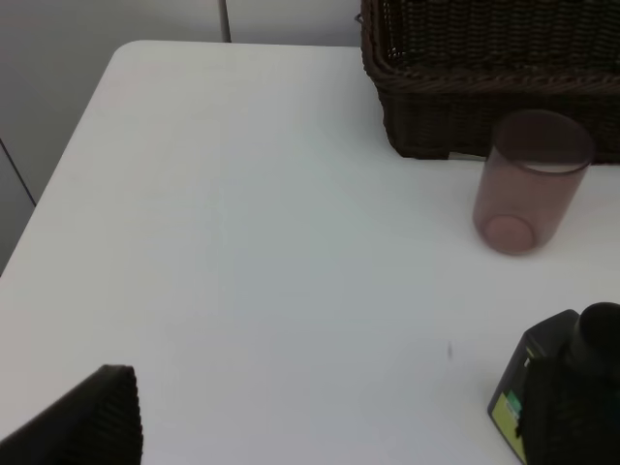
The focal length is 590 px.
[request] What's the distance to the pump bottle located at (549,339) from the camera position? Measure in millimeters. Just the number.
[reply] 299
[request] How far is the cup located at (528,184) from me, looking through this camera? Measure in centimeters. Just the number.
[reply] 39.4
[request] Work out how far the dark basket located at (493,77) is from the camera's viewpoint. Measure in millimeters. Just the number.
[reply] 450
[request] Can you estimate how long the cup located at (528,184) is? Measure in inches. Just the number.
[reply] 4.3
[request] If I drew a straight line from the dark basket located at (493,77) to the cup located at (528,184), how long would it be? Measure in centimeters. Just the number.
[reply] 10.3
